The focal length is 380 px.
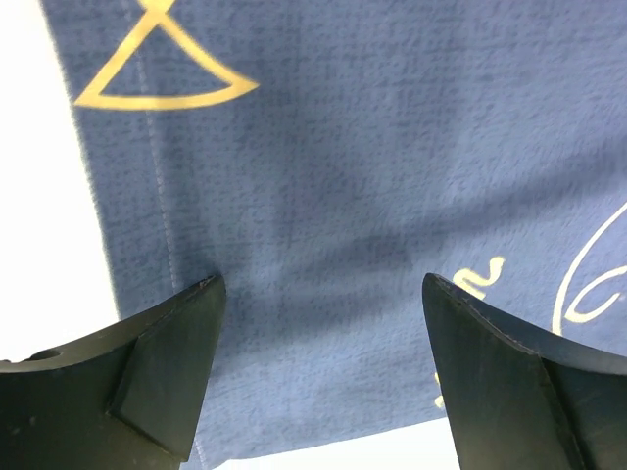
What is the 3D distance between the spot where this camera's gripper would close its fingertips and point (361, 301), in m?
0.02

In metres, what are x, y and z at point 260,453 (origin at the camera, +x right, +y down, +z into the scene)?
(-0.029, 0.110, 0.191)

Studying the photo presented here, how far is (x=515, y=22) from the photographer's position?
125mm

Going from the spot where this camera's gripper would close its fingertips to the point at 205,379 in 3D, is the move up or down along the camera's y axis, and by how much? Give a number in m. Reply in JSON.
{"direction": "down", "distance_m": 0.029}

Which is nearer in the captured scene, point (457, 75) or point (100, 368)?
point (100, 368)

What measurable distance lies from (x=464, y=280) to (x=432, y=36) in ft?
0.34

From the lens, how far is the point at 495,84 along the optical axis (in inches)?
5.22

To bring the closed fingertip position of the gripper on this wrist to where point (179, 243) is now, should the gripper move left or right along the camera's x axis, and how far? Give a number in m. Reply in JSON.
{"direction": "left", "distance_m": 0.049}

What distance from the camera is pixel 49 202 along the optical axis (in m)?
0.12

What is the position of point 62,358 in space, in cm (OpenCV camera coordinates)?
(-4.7, 2.3, 7.0)

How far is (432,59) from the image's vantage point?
0.12 metres

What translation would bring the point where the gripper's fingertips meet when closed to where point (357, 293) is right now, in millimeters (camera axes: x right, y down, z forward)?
(15, 5, 11)

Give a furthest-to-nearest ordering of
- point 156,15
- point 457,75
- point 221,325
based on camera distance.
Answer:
point 221,325 > point 457,75 > point 156,15

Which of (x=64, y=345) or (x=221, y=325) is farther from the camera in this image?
(x=221, y=325)

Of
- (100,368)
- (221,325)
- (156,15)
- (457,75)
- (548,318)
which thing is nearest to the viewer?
(100,368)

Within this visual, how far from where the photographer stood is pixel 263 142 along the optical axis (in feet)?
0.41

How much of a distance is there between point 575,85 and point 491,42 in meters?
0.04

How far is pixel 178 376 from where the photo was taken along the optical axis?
105 mm

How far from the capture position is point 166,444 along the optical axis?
9.7cm

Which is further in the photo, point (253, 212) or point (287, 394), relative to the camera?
point (287, 394)

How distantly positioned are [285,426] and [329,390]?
0.03m

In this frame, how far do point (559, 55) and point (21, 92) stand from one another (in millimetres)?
172

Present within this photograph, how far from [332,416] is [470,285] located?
0.09 metres

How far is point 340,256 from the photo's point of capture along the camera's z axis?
5.91 inches

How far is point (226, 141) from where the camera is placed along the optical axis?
0.12 meters

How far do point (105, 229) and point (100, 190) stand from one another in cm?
1.4

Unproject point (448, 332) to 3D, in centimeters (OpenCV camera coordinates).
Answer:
(4.0, 3.0, 11.8)
